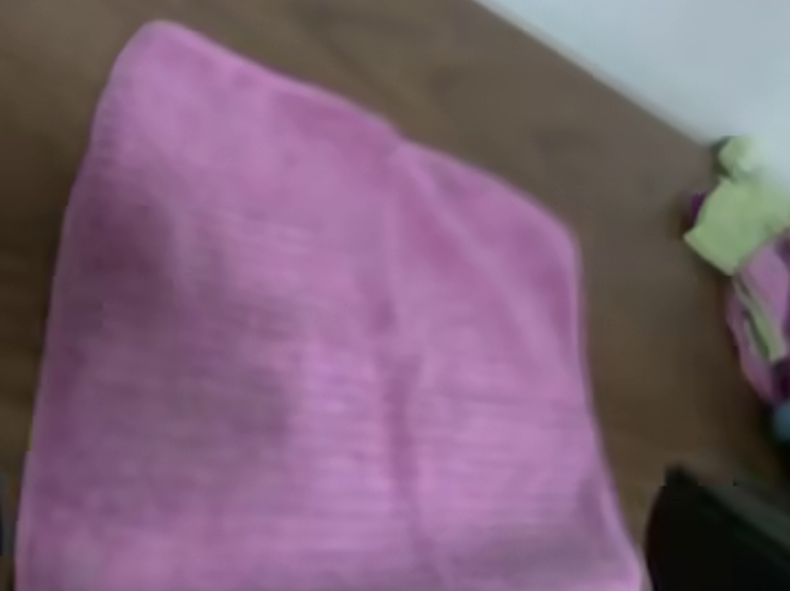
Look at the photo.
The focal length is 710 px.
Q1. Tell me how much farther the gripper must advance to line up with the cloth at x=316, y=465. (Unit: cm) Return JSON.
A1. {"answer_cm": 14.2}

